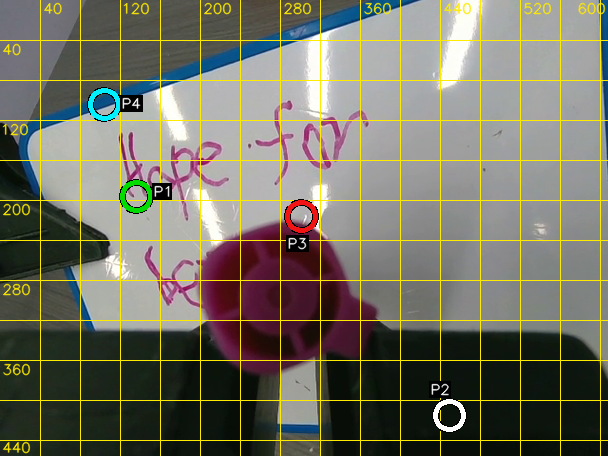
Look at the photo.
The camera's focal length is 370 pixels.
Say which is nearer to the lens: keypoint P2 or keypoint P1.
Keypoint P2
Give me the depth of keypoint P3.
18.4 centimeters
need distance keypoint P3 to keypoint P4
12.4 centimeters
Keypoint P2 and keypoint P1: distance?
21.2 centimeters
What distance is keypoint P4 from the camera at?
19.9 centimeters
